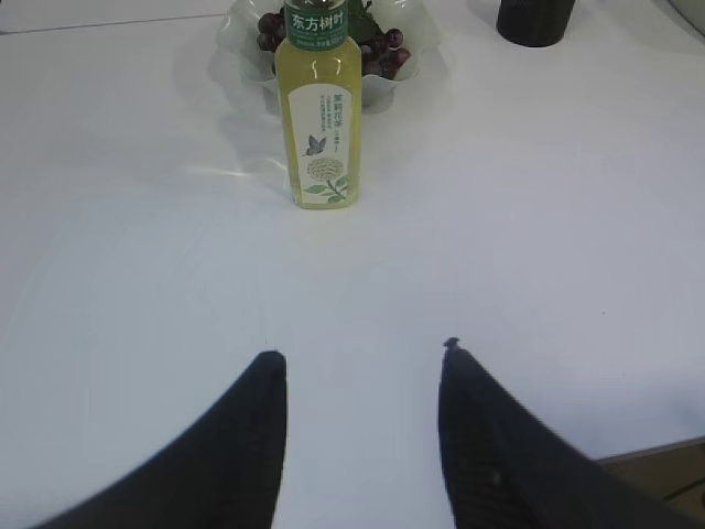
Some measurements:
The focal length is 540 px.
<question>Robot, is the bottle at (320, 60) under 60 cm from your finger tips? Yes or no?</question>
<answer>Yes</answer>
